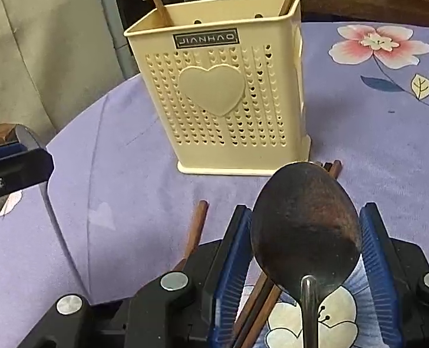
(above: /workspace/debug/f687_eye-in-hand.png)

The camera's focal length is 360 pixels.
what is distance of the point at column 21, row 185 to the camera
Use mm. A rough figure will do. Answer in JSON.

{"estimate_mm": 177}

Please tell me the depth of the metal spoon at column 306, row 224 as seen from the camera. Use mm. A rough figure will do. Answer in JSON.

{"estimate_mm": 113}

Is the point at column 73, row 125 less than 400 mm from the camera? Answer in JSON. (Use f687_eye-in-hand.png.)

{"estimate": false}

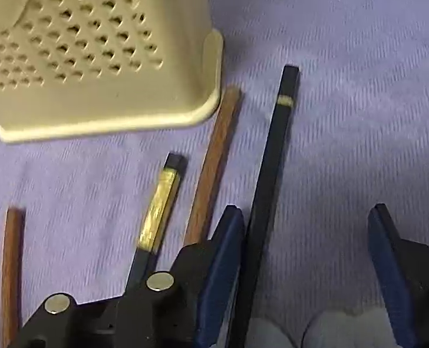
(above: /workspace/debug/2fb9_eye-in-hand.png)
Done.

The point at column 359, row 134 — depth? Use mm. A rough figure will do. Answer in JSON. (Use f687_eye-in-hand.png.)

{"estimate_mm": 347}

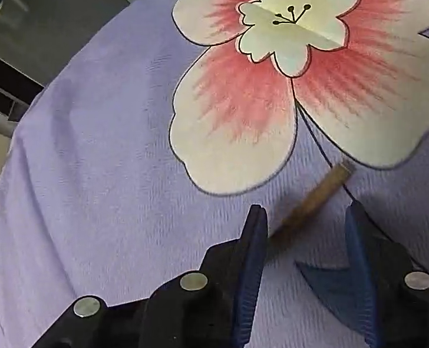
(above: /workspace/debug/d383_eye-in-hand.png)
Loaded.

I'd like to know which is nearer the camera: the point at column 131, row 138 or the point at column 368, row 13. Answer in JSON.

{"estimate": "point at column 368, row 13"}

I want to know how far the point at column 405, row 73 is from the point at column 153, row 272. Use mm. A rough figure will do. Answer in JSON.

{"estimate_mm": 138}

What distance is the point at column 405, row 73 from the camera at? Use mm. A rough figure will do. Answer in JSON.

{"estimate_mm": 119}

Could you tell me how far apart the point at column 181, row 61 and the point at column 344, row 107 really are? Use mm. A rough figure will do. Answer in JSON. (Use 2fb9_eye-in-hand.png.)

{"estimate_mm": 71}

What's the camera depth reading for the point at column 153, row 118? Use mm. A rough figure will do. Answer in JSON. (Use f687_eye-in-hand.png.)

{"estimate_mm": 469}

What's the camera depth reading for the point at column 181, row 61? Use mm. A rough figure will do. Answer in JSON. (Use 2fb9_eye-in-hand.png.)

{"estimate_mm": 132}

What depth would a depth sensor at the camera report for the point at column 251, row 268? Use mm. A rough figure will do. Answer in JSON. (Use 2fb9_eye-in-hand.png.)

{"estimate_mm": 124}

